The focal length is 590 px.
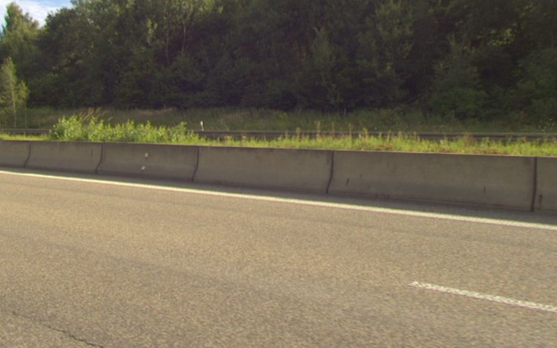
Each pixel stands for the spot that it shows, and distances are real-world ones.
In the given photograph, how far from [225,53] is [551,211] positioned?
53.1 metres

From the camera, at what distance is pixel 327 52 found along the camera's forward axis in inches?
1851

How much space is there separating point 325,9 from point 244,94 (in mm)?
10543

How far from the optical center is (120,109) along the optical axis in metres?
63.0

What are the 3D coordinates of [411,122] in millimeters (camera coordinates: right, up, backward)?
(9059, 3504, -41919)

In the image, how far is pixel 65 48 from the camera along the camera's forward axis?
75.1 m

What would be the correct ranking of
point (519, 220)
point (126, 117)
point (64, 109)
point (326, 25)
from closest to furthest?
point (519, 220)
point (326, 25)
point (126, 117)
point (64, 109)

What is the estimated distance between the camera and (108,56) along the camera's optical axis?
69.5 m

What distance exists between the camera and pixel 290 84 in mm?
53367

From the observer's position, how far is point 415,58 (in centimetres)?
5121

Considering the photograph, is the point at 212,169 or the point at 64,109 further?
the point at 64,109

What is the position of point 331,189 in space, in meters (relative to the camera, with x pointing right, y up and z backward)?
(0.97, -0.26, -11.38)

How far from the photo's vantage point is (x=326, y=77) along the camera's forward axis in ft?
156

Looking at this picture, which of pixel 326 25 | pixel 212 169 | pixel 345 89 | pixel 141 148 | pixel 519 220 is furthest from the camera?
pixel 326 25

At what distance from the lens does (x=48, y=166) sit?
16.6 m

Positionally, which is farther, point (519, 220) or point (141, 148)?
point (141, 148)

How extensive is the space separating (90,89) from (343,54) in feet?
112

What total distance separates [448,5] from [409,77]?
339 inches

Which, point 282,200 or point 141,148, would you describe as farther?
point 141,148

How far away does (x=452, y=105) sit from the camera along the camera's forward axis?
4173 cm

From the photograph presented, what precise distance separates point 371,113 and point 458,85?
7133mm

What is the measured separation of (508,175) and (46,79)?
240ft

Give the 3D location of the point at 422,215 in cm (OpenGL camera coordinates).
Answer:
(212, -58, -927)
